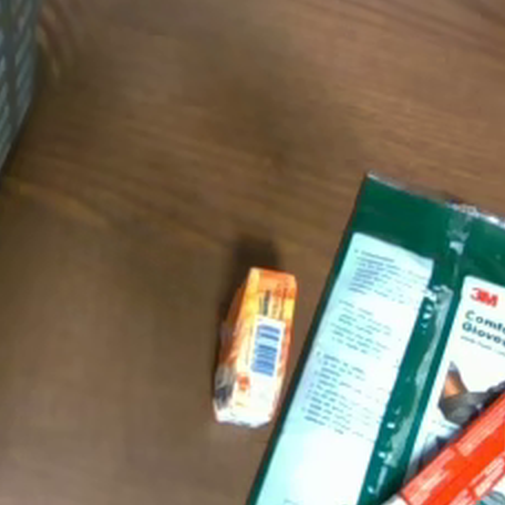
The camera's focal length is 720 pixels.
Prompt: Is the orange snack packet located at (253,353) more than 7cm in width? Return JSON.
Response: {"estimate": false}

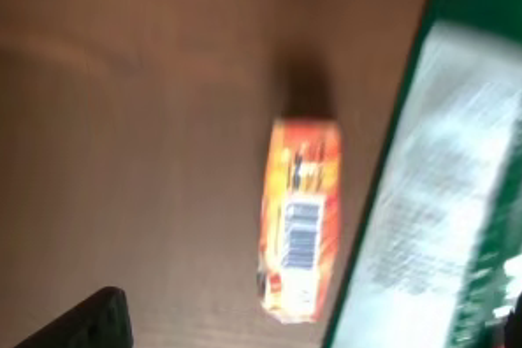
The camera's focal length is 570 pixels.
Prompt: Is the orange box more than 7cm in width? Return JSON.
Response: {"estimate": false}

